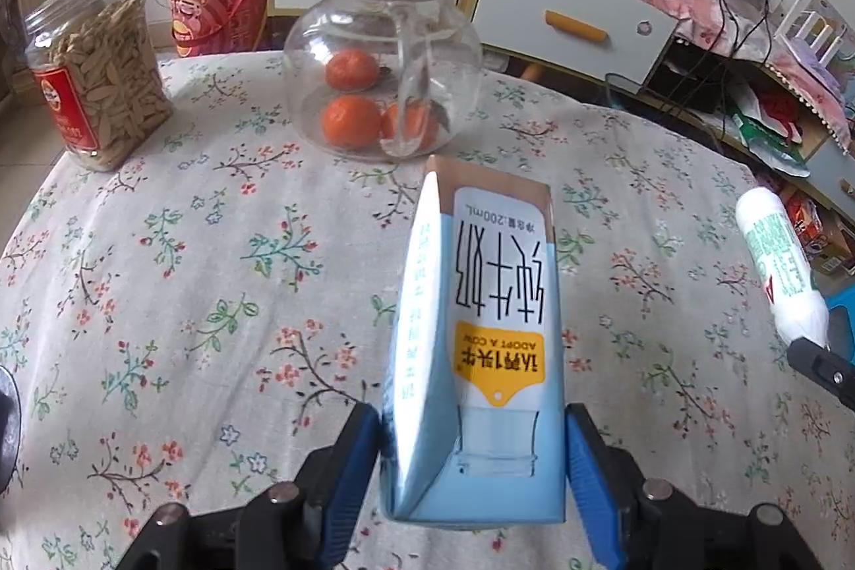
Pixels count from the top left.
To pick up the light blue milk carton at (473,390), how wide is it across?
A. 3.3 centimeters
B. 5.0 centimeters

B

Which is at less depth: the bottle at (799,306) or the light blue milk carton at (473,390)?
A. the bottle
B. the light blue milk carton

B

